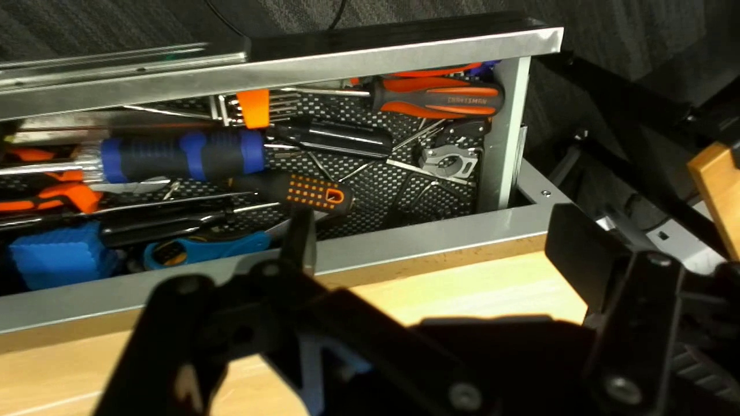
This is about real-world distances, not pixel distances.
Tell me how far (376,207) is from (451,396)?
368 millimetres

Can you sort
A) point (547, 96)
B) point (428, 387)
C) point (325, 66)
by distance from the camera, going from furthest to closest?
point (547, 96), point (325, 66), point (428, 387)

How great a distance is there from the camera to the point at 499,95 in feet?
1.190

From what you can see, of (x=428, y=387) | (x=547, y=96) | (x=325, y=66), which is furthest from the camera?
(x=547, y=96)

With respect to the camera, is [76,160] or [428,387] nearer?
[428,387]

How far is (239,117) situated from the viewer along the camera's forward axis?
0.353 m

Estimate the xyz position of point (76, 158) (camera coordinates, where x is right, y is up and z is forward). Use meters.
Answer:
(-0.237, 0.041, 0.342)

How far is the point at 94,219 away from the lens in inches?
14.64

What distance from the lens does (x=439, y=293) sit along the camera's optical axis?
36.9cm

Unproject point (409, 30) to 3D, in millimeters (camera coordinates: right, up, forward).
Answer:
(30, 139, 331)

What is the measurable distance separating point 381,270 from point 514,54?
199mm

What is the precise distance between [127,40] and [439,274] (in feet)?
3.227

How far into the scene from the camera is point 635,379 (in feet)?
0.231

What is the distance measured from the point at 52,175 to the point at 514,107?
391 millimetres

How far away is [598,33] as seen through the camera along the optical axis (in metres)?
1.332

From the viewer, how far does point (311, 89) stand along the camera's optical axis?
358 mm

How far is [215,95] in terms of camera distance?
309 mm

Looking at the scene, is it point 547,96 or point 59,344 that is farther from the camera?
point 547,96

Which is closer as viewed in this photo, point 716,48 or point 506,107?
point 506,107

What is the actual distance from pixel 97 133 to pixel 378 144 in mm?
230

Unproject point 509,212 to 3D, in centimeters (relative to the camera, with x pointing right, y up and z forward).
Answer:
(13.0, -0.4, 39.6)

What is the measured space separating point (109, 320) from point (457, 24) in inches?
14.07

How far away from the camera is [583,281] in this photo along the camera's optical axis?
13.9 cm
